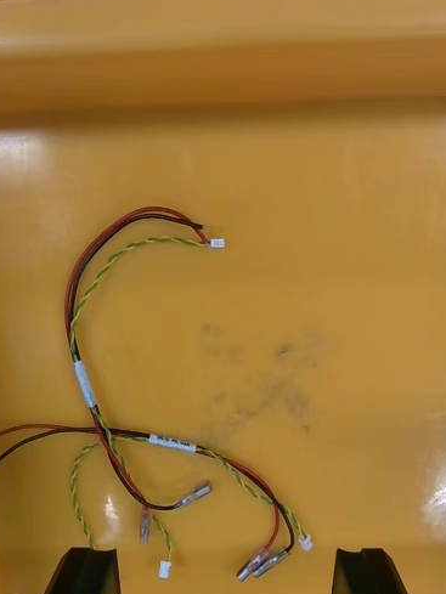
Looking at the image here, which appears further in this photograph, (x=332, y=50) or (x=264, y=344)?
(x=264, y=344)

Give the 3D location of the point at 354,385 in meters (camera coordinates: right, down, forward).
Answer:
(0.063, 0.043, 0.228)

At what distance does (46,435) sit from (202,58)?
18.7 centimetres

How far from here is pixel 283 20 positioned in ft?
0.457

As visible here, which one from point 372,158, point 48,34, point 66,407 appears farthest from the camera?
point 66,407

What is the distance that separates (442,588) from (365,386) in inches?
5.21

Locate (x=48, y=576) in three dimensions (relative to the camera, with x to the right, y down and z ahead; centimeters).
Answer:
(-9.8, 15.6, 25.7)

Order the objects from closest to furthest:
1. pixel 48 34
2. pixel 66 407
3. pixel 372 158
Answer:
pixel 48 34 < pixel 372 158 < pixel 66 407

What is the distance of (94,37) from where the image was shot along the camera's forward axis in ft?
0.465

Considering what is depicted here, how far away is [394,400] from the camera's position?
22.9cm

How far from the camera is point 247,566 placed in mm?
249

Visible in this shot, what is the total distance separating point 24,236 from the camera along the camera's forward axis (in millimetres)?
218

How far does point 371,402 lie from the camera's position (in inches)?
9.05

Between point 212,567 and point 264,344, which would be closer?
point 264,344

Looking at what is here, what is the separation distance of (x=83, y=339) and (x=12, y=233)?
57mm

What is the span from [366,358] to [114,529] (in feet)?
0.523

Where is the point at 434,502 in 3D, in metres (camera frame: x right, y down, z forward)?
(0.110, 0.107, 0.241)

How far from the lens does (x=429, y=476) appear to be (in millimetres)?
238

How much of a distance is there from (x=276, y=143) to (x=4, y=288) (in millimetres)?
139

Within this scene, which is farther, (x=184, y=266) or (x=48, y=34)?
(x=184, y=266)

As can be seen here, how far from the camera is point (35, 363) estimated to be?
0.231 meters

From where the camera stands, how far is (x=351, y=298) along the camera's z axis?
22.0 cm
